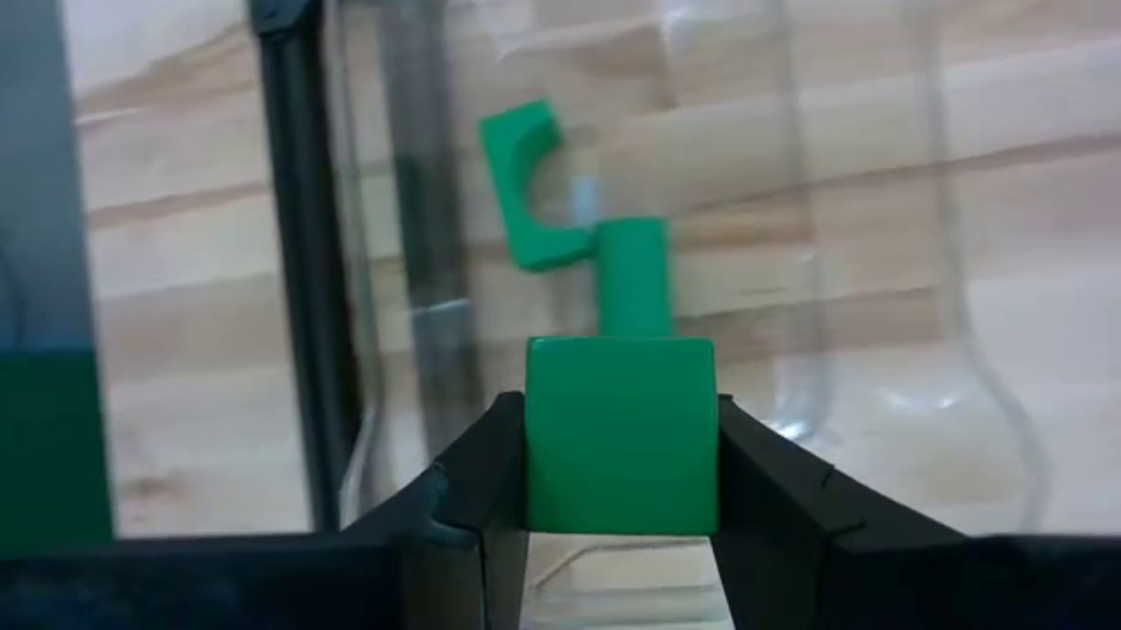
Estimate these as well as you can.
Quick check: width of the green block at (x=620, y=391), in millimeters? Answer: It's about 29 millimeters across.
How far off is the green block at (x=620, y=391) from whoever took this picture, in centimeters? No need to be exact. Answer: It's roughly 8 centimeters from the lens.
